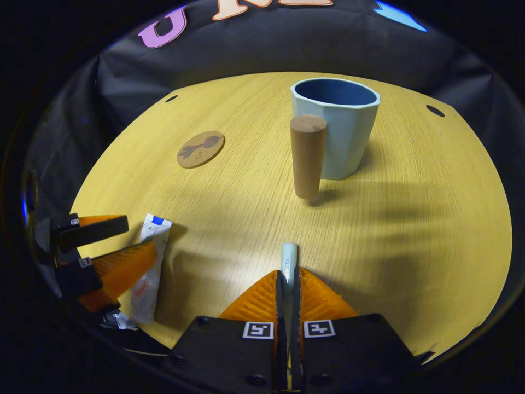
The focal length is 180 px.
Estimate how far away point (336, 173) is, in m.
0.179
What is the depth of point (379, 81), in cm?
34.7
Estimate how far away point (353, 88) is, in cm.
13.6
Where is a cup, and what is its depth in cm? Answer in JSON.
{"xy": [336, 99], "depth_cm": 15.8}
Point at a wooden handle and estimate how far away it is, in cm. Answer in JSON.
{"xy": [309, 126], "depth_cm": 9.6}
